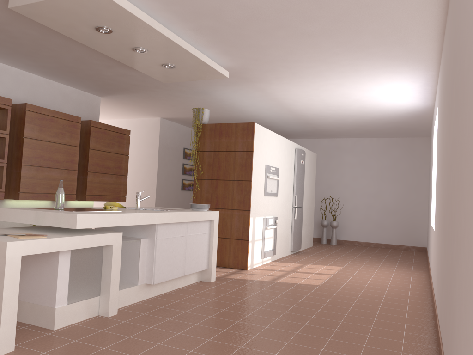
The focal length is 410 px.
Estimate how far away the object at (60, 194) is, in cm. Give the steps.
Edge pixels: (61, 179), (58, 209)
Real span: about 23.4 cm
Span in the image = sqrt((61 - 58)^2 + (209 - 179)^2) = 30 px
Distance = focal length * real span / span in the image = 410 * 23.4 / 30 = 319.8 cm
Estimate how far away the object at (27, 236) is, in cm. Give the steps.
Edge pixels: (2, 235), (46, 235)
Real span: about 28.7 cm
Span in the image = 46 - 2 = 44 px
Distance = focal length * real span / span in the image = 410 * 28.7 / 44 = 267.4 cm
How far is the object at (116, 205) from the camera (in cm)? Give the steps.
Edge pixels: (104, 205), (125, 207)
Real span: about 19.7 cm
Span in the image = sqrt((125 - 104)^2 + (207 - 205)^2) = 21 px
Distance = focal length * real span / span in the image = 410 * 19.7 / 21 = 384.6 cm
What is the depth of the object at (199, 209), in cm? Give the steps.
Edge pixels: (190, 209), (209, 209)
Real span: about 21.2 cm
Span in the image = 209 - 190 = 19 px
Distance = focal length * real span / span in the image = 410 * 21.2 / 19 = 457.5 cm
